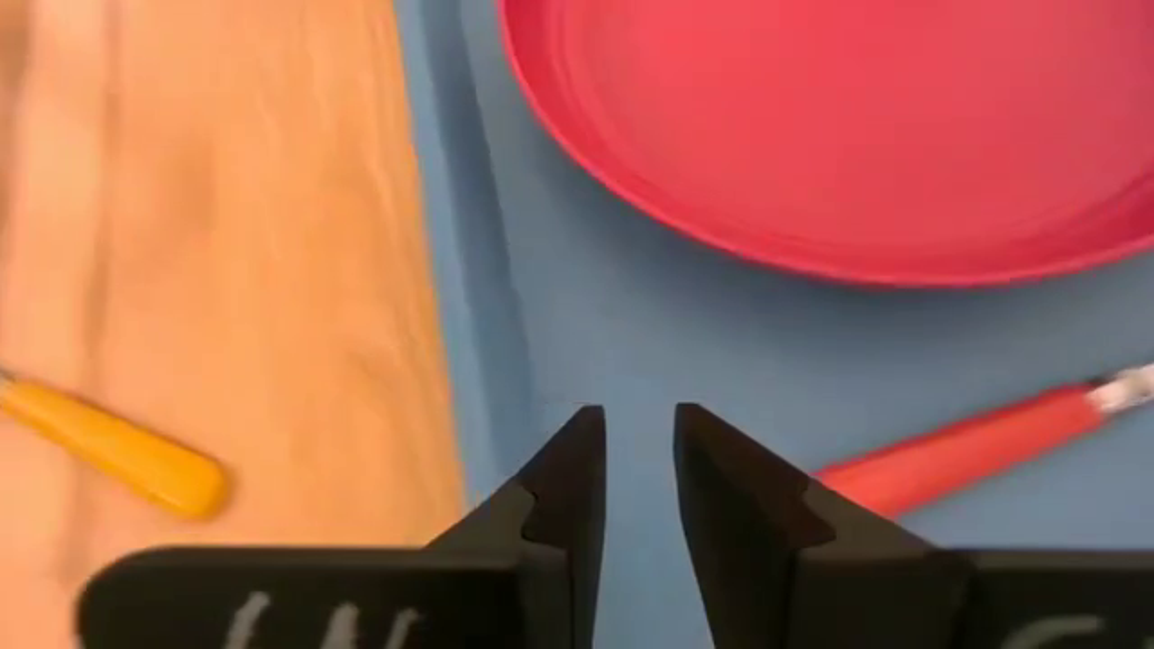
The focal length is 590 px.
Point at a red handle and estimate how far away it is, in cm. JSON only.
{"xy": [915, 471], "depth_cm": 15.3}
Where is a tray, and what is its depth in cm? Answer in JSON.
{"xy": [603, 314], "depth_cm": 18.9}
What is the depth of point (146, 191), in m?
0.242
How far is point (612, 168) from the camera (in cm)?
17.9
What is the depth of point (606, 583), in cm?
16.2
